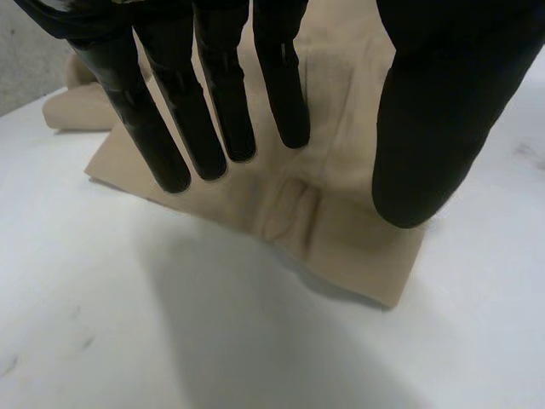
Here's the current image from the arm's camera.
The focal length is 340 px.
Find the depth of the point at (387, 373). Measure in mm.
116 millimeters

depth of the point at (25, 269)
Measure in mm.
207 millimeters

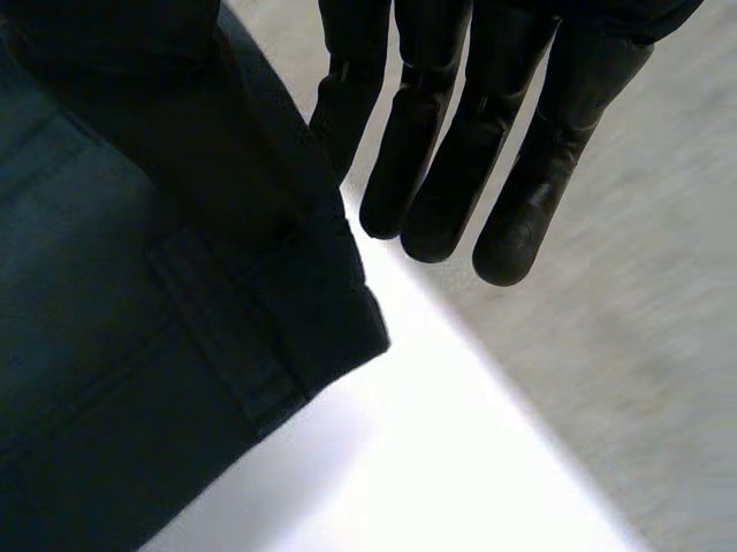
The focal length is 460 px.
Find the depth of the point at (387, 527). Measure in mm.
332 millimeters

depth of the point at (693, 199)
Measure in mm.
494 millimeters

